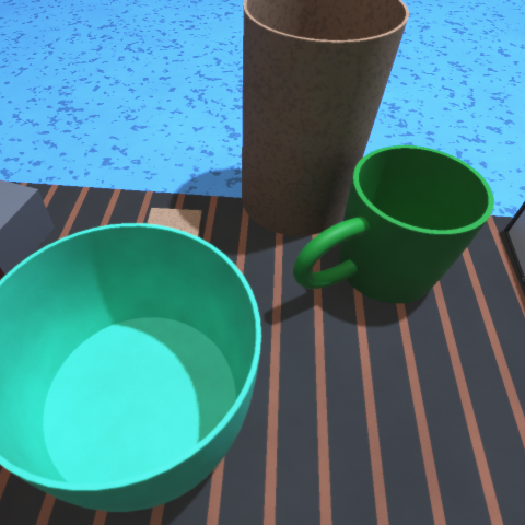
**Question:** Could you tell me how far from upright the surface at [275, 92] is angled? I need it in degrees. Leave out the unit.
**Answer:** 1

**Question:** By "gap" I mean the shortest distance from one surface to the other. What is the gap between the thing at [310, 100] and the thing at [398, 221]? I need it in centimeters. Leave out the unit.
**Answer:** 0.8

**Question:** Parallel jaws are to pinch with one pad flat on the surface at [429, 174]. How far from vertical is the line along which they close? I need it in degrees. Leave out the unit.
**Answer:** 87

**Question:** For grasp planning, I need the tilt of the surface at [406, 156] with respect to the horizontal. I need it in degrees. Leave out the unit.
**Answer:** 89

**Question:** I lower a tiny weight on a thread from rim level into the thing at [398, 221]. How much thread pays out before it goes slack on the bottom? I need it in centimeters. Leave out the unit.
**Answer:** 6.6

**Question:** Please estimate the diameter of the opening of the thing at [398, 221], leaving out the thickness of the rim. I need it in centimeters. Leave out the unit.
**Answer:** 6.7

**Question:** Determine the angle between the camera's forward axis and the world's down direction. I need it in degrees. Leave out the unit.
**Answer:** 40

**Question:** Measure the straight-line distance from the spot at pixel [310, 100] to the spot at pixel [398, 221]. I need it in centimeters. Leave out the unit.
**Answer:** 7.7

